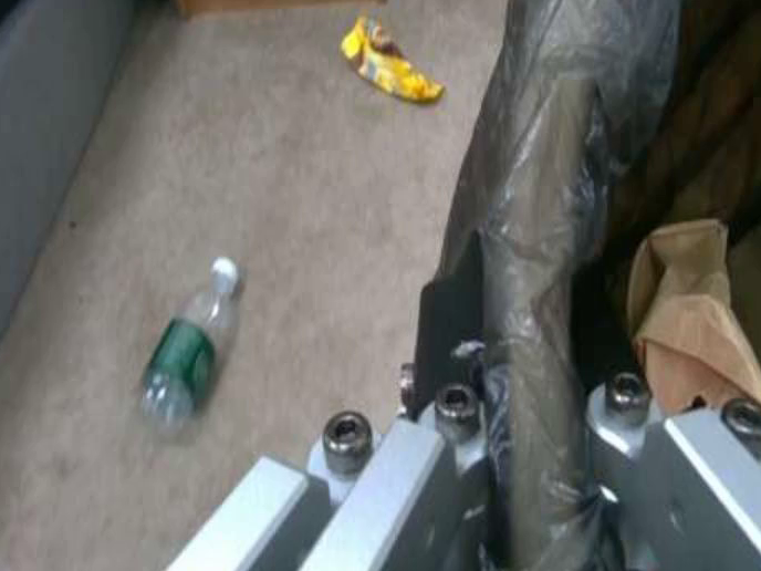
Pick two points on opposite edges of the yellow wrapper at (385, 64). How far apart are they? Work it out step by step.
True span ≈ 16.9 cm
Opposite edges: (351, 29), (424, 104)
Span in pixels = √((424 - 351)² + (104 - 29)²) = 105 px
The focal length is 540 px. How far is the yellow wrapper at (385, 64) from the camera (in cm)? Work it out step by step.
Distance = focal length × true span / span in pixels = 540 × 16.9 / 105 = 86.9 cm
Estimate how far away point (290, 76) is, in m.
0.903
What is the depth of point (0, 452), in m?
0.575
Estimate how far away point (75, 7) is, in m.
0.788
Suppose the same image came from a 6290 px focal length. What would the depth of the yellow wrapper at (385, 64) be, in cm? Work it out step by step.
Distance = focal length × true span / span in pixels = 6290 × 16.9 / 105 = 1012.4 cm
